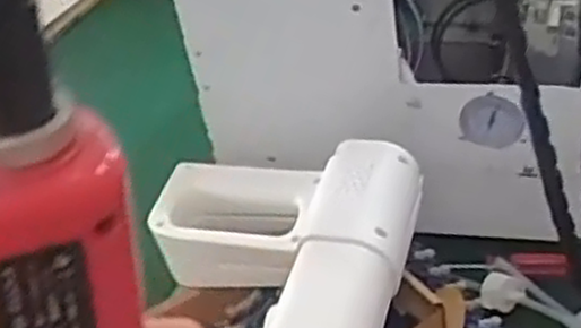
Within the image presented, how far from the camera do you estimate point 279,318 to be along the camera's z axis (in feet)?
1.728

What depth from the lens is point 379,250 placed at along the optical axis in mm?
562

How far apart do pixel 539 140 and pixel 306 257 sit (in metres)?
0.168

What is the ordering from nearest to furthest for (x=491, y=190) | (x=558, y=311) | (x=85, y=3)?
(x=558, y=311)
(x=491, y=190)
(x=85, y=3)

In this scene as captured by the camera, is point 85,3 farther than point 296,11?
Yes

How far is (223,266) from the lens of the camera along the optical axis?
62.6 centimetres

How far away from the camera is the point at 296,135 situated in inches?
28.37

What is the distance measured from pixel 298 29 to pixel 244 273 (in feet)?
0.588

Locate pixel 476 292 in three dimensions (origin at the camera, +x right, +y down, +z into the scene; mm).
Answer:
(141, 98, 672)

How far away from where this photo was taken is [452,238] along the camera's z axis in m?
0.725

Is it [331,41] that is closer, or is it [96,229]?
[96,229]

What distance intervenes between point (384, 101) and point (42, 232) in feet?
1.732

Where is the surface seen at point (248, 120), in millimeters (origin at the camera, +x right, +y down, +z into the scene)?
(-33, -35, 722)

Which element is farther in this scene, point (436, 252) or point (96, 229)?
point (436, 252)

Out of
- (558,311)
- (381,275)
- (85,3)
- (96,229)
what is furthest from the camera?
(85,3)

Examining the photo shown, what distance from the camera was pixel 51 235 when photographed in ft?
0.524

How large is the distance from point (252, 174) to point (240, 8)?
4.78 inches

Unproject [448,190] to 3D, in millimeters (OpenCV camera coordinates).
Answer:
(126, 21, 707)

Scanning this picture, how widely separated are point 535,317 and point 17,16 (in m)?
0.551

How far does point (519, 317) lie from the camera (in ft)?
2.095

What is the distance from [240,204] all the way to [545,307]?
0.234 m

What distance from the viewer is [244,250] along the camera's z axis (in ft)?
2.002

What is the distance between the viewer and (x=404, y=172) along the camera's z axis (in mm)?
618
